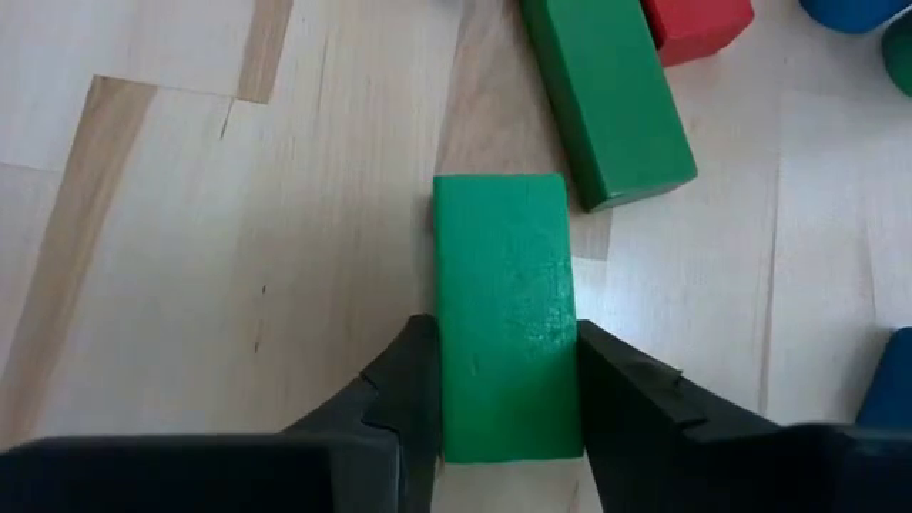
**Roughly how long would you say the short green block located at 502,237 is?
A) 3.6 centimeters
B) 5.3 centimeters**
B

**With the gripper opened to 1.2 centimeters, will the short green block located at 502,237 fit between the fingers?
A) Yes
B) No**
B

